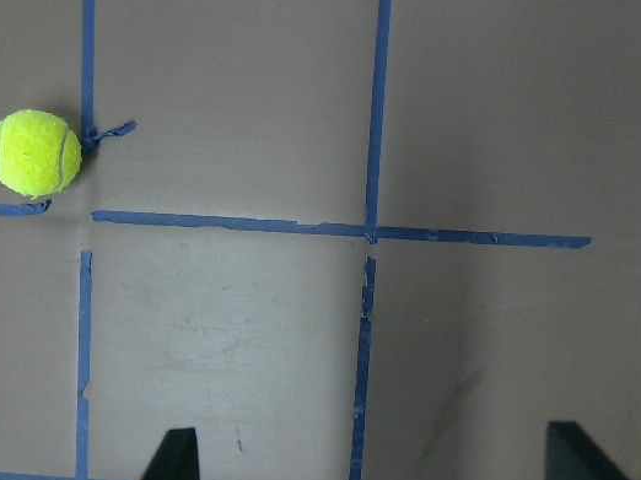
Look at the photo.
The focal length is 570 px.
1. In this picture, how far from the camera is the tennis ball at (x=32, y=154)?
415 mm
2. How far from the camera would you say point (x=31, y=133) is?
416 mm
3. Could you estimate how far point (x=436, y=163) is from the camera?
470 mm
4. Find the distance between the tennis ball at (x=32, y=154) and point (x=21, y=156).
8 mm
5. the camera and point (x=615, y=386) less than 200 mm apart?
no
